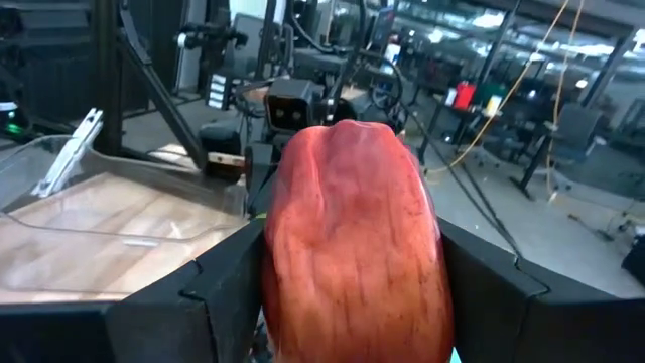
1. Which of the surface at (40, 208) and the surface at (589, 37) is at the front, depth-wise?
the surface at (40, 208)
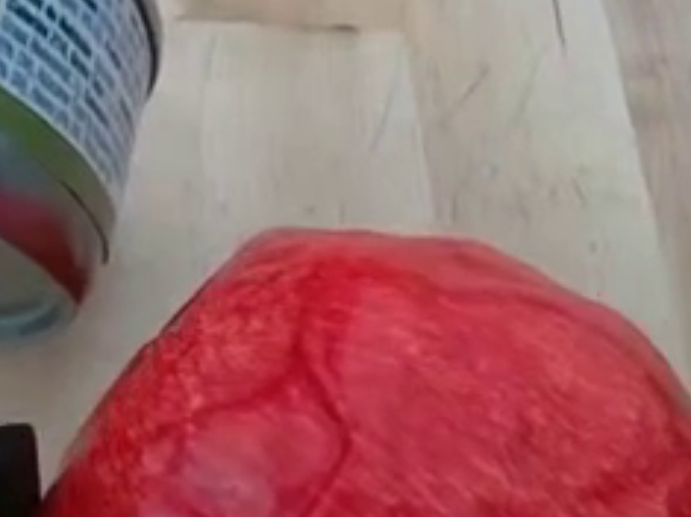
2. Which of the surface at (157, 163) and the surface at (636, 497) is at the front, depth-wise?
the surface at (636, 497)
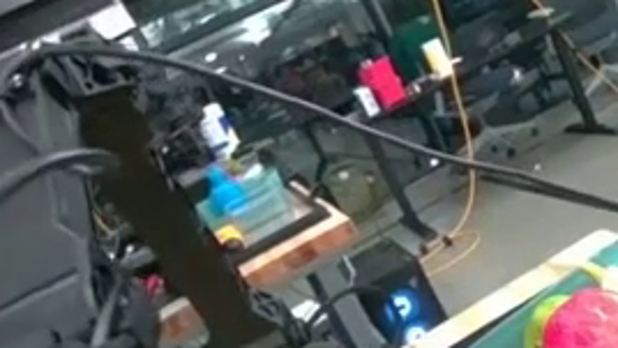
3. Which of the surface at (79, 70) and the surface at (492, 21) is at the front, depth-wise?
the surface at (79, 70)
